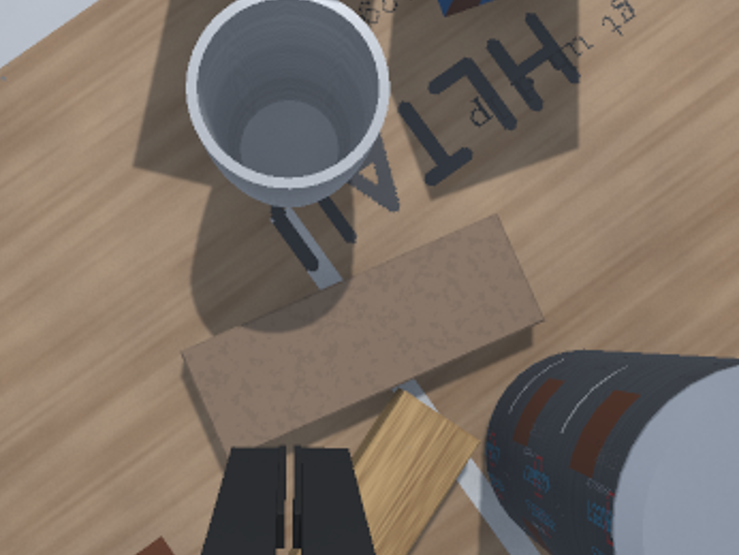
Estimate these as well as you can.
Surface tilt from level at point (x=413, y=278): 0 degrees
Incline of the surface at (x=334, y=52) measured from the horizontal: 87 degrees
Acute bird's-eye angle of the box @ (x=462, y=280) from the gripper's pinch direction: 24 degrees
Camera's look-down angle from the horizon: 84 degrees
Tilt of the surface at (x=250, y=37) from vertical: 2 degrees
